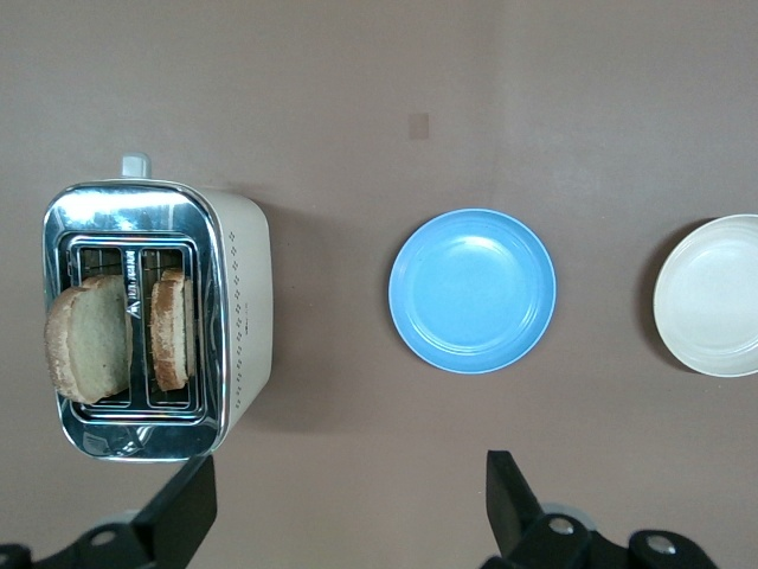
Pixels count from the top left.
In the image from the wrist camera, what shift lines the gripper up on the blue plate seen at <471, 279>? right by 11.8 cm, up by 4.0 cm
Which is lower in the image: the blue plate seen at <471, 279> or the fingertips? the fingertips
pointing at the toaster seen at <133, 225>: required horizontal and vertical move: left by 19.6 cm, up by 9.6 cm
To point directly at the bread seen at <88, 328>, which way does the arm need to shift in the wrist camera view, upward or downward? up
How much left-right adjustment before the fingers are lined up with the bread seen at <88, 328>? left by 23.0 cm
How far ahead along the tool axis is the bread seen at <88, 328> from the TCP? about 20.8 cm
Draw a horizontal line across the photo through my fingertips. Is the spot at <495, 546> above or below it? below
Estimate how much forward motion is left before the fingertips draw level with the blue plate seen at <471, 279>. about 39.8 cm
